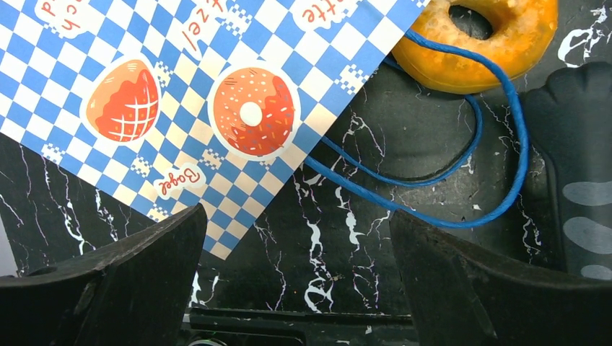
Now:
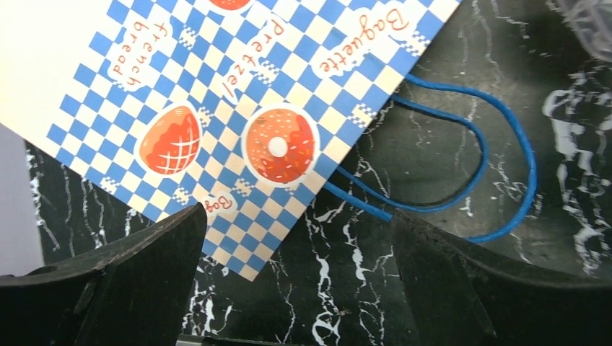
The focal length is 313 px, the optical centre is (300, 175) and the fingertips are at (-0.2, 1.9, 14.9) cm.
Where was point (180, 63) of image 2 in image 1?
[129, 3]
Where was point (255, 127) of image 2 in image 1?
[223, 90]
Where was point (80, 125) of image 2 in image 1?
[7, 80]
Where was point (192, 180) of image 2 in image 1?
[152, 149]
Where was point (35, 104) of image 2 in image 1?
out of view
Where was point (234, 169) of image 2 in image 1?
[201, 138]
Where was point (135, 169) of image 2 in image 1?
[83, 135]
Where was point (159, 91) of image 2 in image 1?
[105, 40]
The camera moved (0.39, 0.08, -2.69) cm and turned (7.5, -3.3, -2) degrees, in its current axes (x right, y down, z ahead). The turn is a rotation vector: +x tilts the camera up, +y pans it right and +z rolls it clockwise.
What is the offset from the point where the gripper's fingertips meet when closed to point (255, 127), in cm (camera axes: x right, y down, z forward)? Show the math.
Match in image 1: (223, 90)
Lens distortion: small
Corrected for the turn = (223, 90) rotated by (-7.5, 3.3, 2) degrees = (246, 131)
Shift in x = 246 - 255 = -9 px, too small to triangulate
Depth by eye ≈ 19.0 cm
Right of the camera = (x - centre x) · depth / focal length = (255 - 300) · 19.0 / 313 = -2.7 cm
Down from the camera = (y - centre y) · depth / focal length = (127 - 175) · 19.0 / 313 = -2.9 cm
From the fingertips = (right, down, depth) - fingertips = (-2.7, -2.9, 19.0) - (-0.2, 1.9, 14.9) = (-2.5, -4.8, 4.1) cm
Would the fingertips close on that exact spot? no
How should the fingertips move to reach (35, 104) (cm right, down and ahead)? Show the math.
Match in image 1: out of view, so can't triangulate
Depth by eye ≈ 20.9 cm
Right of the camera ≈ -18.0 cm
Down from the camera ≈ -4.9 cm
From the fingertips = (right, down, depth) - fingertips = (-18.0, -4.9, 20.9) - (-0.2, 1.9, 14.9) = (-17.8, -6.8, 6.0) cm
Would the fingertips close on that exact spot? no
